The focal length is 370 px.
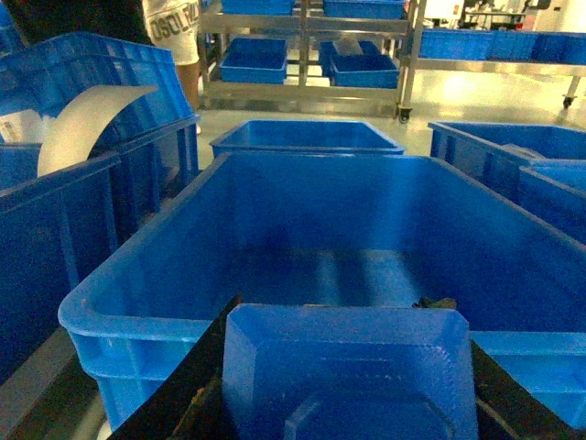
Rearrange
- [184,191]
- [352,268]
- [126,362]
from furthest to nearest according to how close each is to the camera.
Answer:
[352,268], [184,191], [126,362]

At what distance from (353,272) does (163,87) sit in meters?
0.57

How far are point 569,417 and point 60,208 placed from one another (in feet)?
1.53

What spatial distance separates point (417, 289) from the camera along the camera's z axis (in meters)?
0.50

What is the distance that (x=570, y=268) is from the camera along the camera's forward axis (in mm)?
266

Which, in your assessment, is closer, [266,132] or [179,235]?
[179,235]

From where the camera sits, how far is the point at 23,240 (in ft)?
1.16

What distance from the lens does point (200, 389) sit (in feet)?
0.21

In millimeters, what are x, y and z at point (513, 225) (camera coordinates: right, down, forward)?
(193, -3, 333)

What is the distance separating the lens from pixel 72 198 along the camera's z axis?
0.42m

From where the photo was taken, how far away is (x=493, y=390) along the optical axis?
64 mm

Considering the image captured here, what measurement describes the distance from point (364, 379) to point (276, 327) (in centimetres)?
1.7

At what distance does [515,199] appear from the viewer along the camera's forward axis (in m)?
0.53

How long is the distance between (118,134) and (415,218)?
18.84 inches

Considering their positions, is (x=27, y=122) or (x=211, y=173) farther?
(x=27, y=122)

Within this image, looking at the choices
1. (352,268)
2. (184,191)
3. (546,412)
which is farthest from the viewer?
(352,268)

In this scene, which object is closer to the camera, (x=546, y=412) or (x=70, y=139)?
(x=546, y=412)

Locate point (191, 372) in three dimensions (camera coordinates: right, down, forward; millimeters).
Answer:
(-19, 26, 67)

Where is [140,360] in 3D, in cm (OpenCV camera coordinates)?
(-7.5, 6.2, 17.4)

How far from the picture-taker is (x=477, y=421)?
62mm

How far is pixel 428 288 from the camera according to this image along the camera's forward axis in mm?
502

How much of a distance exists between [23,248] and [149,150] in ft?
1.15

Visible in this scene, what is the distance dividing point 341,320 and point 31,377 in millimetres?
369
